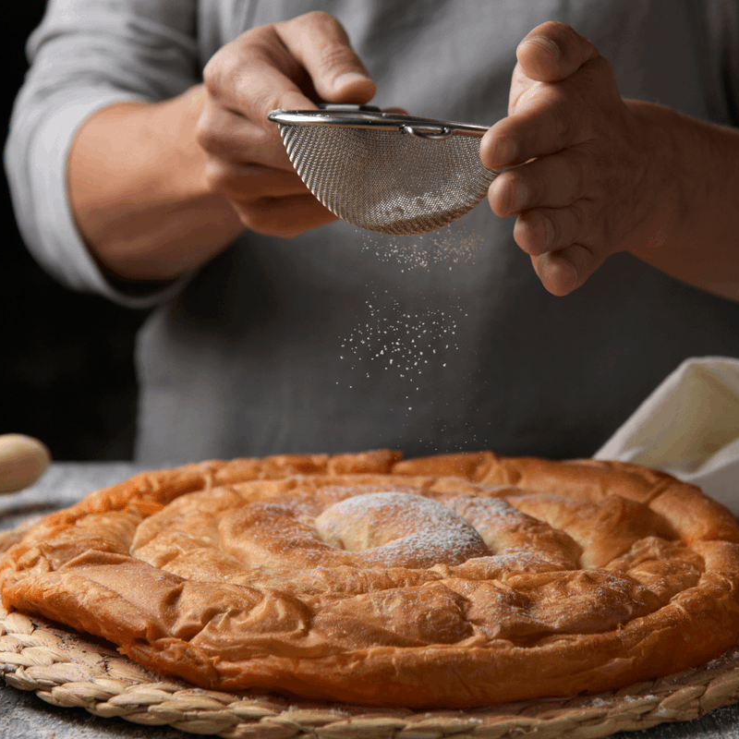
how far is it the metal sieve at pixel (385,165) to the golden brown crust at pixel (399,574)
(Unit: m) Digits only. 0.174
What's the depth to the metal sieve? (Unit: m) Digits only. 0.535
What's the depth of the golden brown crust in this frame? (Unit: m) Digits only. 0.478
